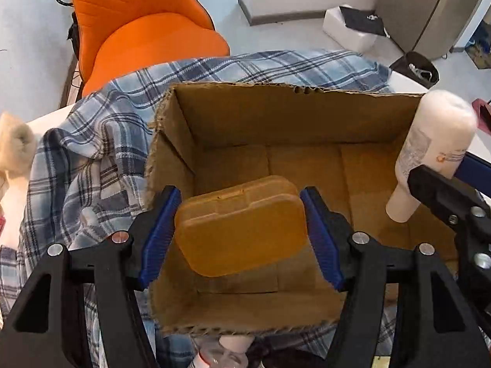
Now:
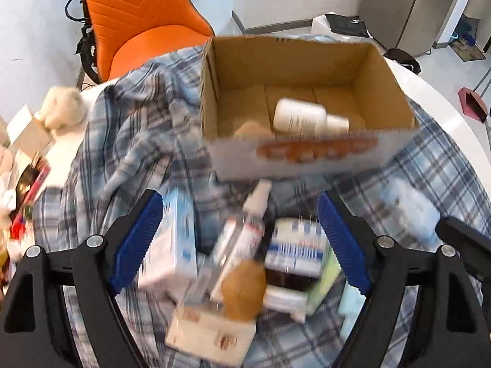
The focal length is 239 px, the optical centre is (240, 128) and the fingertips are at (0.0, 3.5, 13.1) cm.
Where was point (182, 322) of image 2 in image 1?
out of view
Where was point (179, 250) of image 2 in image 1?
out of view
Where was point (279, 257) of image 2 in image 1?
out of view
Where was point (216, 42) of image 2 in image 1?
[181, 91]
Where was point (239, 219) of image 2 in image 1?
[213, 361]
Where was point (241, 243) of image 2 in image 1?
out of view
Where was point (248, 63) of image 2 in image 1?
[236, 116]
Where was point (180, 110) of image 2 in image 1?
[133, 192]
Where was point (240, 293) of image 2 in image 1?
out of view
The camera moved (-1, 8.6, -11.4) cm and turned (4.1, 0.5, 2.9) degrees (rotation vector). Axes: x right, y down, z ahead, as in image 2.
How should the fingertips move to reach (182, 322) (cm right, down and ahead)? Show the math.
Same point in image 1: out of view, so can't triangulate
Depth ~ 15.4 cm
Right of the camera ~ -5.1 cm
Down from the camera ~ 17.0 cm
Offset = (right, down, depth) - fingertips = (-5.1, 17.0, 15.4) - (0.0, 3.5, 13.1) = (-5.1, 13.5, 2.3) cm
Between the fingers? no
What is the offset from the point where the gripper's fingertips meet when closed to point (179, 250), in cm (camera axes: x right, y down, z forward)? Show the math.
Same point in image 1: out of view, so can't triangulate
Depth ~ 16.3 cm
Right of the camera ~ -4.7 cm
Down from the camera ~ 9.4 cm
Offset = (right, down, depth) - fingertips = (-4.7, 9.4, 16.3) - (0.0, 3.5, 13.1) = (-4.7, 5.9, 3.2) cm
Between the fingers? no
